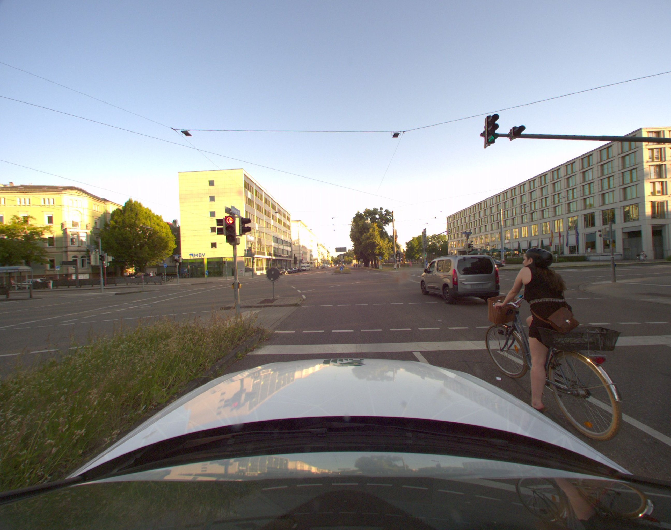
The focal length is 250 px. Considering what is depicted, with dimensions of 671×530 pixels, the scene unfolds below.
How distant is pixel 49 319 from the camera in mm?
10505

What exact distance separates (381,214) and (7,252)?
6841cm

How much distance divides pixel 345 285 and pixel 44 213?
191 feet

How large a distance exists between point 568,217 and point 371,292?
69661mm

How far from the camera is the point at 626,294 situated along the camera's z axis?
35.2 feet

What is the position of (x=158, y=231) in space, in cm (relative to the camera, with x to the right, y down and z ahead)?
(-3553, -622, 4898)

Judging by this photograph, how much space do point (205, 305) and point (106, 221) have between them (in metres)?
58.1

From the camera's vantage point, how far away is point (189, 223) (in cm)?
5362

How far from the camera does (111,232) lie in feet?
148

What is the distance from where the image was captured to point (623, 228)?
4745cm

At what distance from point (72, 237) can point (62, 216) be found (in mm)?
4002

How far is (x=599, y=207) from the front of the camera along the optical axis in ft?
170

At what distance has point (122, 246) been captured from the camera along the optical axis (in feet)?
152

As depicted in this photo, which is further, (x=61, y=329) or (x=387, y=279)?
(x=387, y=279)

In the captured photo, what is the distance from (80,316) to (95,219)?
53.7 meters

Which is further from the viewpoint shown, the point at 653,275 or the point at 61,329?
the point at 653,275

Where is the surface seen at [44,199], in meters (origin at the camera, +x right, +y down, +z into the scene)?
(-51.17, -11.01, 43.52)

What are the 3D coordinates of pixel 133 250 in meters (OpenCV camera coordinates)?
(-36.86, -2.25, 44.68)

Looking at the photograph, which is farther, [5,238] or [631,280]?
[5,238]

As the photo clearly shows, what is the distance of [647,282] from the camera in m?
13.3

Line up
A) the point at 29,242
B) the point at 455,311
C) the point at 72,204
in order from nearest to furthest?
the point at 455,311
the point at 29,242
the point at 72,204

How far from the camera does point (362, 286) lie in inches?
681

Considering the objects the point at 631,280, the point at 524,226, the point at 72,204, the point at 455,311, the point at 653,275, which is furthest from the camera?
the point at 524,226
